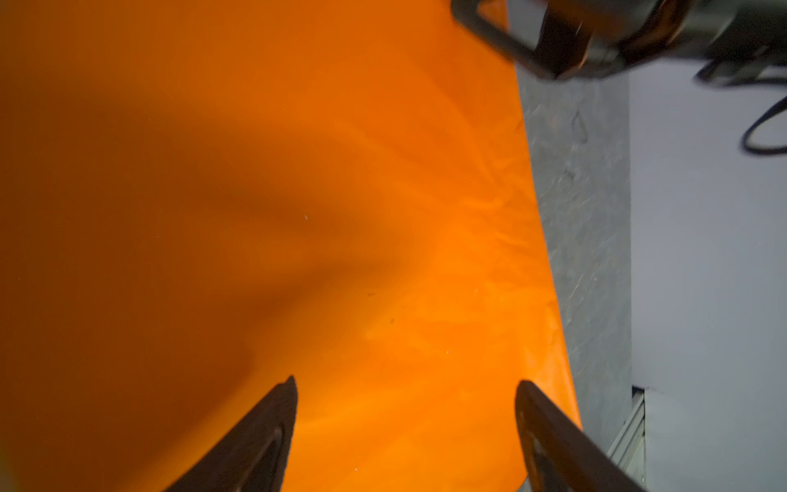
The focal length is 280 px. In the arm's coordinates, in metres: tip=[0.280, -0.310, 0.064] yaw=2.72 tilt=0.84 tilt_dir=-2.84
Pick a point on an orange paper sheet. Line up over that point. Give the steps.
Orange paper sheet: pixel (269, 210)
Where the gripper would land: (339, 368)
Error right in the image ≈ -0.030 m
Error up in the image ≈ 0.063 m
Image right, in the arm's axes = (cos(yaw), sin(yaw)) = (cos(2.72), sin(2.72)) = (-0.912, 0.409)
Image up, in the arm's axes = (-sin(yaw), cos(yaw)) = (-0.409, -0.912)
Move = error right × image right + error up × image up = -0.030 × (-0.912, 0.409) + 0.063 × (-0.409, -0.912) = (0.002, -0.070) m
Goal = tip + move = (0.280, -0.310) + (0.002, -0.070) = (0.282, -0.380) m
Length of the move = √(0.002² + (-0.070)²) = 0.070 m
Already lined up (within 0.02 m)? 0.070 ≥ 0.02, so no
